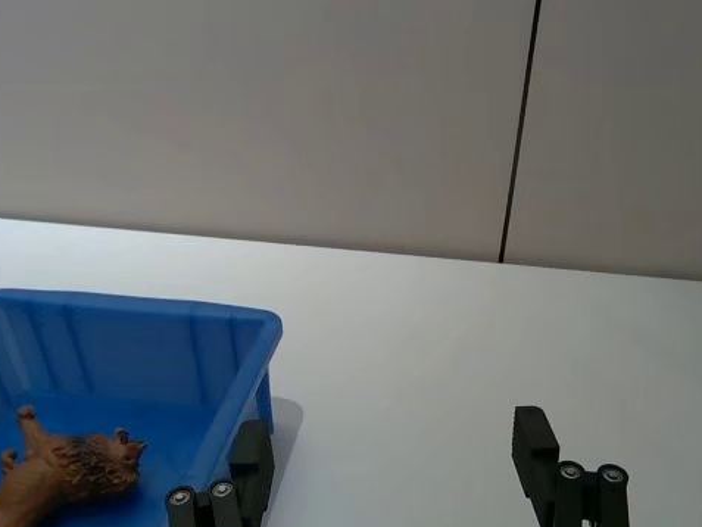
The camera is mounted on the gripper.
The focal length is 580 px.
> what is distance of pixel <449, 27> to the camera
The camera is 44.8 cm from pixel <449, 27>.
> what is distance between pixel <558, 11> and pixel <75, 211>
Looks like 48.0 cm.
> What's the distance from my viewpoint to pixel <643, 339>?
The camera is 42.4 cm from pixel <643, 339>.
